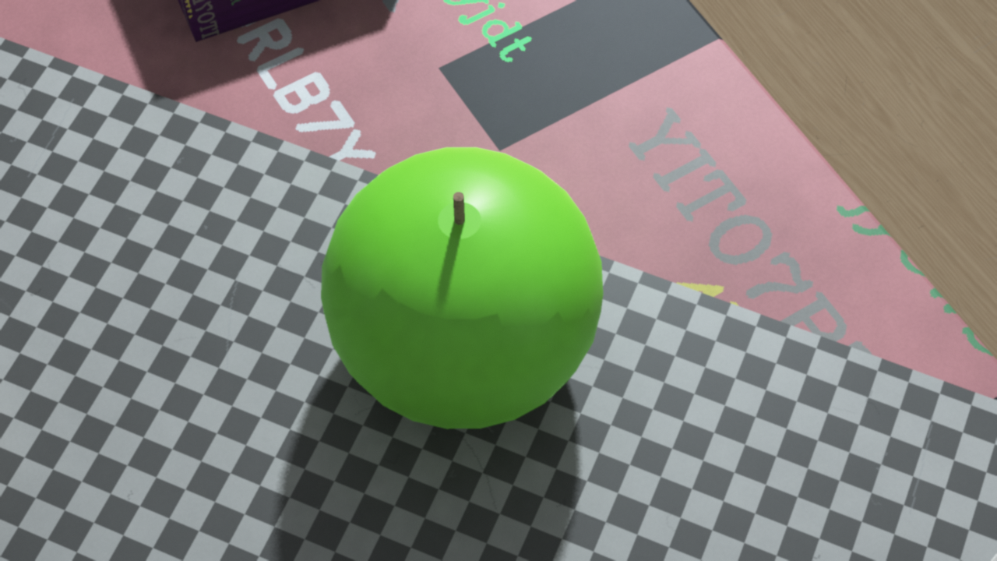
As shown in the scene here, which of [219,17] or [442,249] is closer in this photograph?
[442,249]

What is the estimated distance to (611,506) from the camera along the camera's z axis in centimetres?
39.9

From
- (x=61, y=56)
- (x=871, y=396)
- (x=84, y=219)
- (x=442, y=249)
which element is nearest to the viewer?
(x=442, y=249)

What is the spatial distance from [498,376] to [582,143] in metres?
0.109

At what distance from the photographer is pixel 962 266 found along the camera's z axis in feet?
3.776

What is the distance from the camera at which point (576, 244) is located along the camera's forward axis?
0.375m

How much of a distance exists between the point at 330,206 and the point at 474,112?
0.168 ft

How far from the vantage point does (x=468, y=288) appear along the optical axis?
1.182ft

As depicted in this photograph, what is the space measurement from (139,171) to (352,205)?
0.303 feet

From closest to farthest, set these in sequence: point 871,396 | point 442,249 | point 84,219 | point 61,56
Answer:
point 442,249 → point 871,396 → point 84,219 → point 61,56

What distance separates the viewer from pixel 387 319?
0.364 m

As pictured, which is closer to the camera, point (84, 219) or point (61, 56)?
point (84, 219)

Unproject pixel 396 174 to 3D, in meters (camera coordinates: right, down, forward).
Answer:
(-0.024, -0.025, 0.380)

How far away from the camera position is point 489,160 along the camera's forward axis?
1.247 ft

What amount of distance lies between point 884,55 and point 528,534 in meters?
0.926

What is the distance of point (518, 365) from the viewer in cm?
36.7

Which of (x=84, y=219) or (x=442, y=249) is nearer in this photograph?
(x=442, y=249)

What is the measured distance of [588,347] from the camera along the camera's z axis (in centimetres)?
38.8

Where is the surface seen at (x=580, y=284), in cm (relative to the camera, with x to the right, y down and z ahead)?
(1.9, 0.1, 37.4)

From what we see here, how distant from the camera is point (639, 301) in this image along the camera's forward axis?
0.427 meters

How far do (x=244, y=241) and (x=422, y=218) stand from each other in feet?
0.285

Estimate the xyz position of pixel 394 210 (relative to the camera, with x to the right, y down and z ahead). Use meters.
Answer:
(-0.024, -0.016, 0.370)

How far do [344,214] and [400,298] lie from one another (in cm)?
3.3
